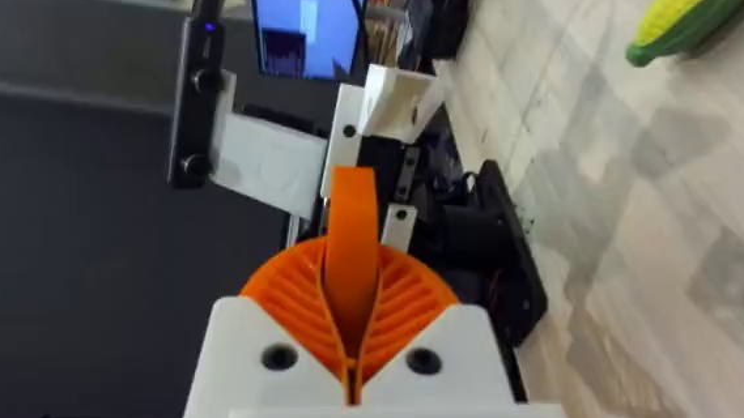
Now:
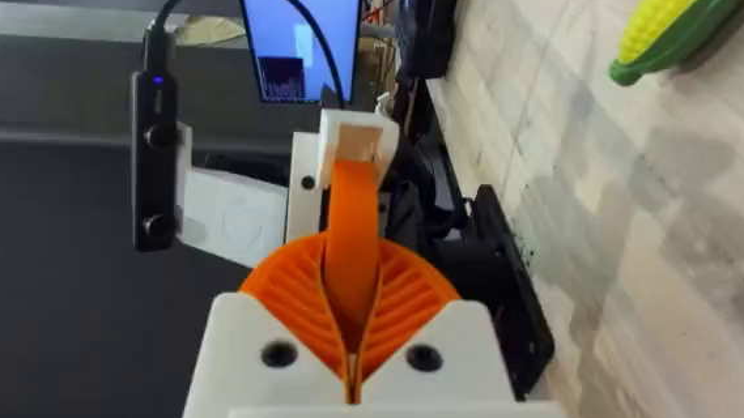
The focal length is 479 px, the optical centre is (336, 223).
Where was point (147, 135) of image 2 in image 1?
[194, 78]
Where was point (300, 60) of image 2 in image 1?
[302, 36]
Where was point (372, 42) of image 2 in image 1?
[373, 24]
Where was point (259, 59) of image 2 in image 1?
[262, 30]
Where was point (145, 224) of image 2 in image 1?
[183, 162]
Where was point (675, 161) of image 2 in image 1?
[676, 136]
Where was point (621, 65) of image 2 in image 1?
[637, 48]
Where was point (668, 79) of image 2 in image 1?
[676, 63]
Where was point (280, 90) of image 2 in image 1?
[279, 64]
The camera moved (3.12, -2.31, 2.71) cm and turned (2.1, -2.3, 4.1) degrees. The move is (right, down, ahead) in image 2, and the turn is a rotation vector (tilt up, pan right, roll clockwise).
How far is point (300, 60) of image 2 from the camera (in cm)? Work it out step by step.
Same point in image 1: (302, 36)
Lens distortion: small
With the camera's turn undone = (302, 36) rotated by (-2.1, 2.3, -4.1) degrees = (309, 59)
Shift in x = 309 - 300 = 9 px, too small to triangulate
Estimated depth ≈ 182.8 cm
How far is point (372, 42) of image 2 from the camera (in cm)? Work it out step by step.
Same point in image 1: (373, 24)
Lens distortion: small
With the camera's turn undone = (373, 24) rotated by (-2.1, 2.3, -4.1) degrees = (378, 41)
Shift in x = 378 - 372 = 6 px, too small to triangulate
Estimated depth ≈ 219.6 cm
